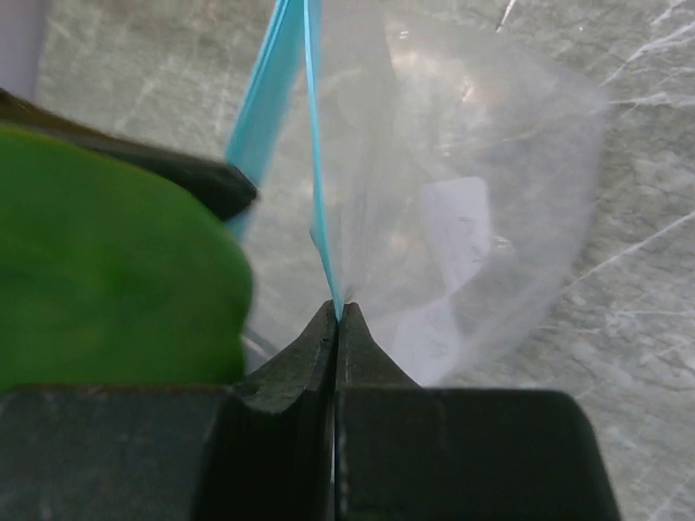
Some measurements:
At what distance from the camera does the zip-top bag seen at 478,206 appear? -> I'd estimate 33.4 centimetres.
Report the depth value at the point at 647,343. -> The point at 647,343 sits about 30.7 centimetres away.
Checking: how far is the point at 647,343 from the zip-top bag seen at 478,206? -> About 15.7 centimetres apart.
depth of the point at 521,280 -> Approximately 33.3 centimetres.
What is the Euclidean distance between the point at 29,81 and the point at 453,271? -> Close to 59.0 centimetres.
